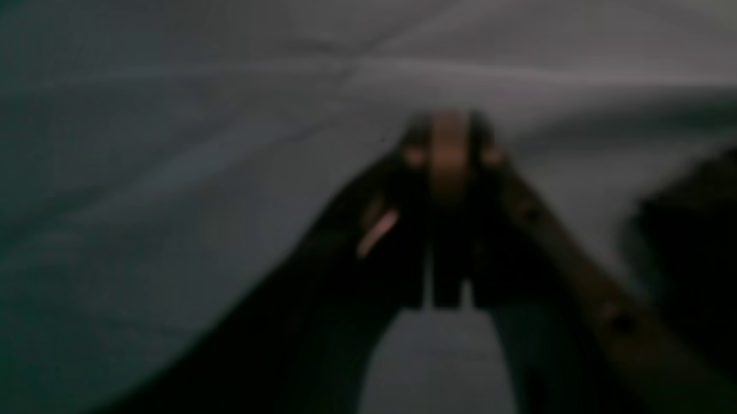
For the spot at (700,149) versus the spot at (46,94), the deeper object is the spot at (46,94).
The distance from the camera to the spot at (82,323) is 27 cm.
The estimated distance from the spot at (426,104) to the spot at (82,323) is 21 cm.
